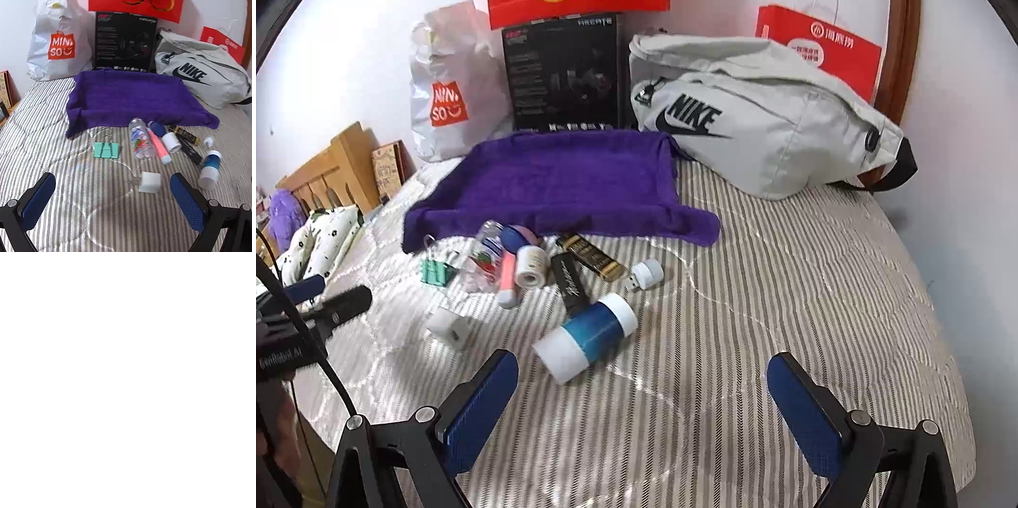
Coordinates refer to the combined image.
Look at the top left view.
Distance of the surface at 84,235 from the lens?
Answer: 13.5 centimeters
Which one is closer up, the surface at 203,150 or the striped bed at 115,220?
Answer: the striped bed at 115,220
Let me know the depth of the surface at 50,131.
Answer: 25.9 centimeters
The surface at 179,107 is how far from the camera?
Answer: 36.4 centimeters
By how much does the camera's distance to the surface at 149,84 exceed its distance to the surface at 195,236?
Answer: 29.4 centimeters
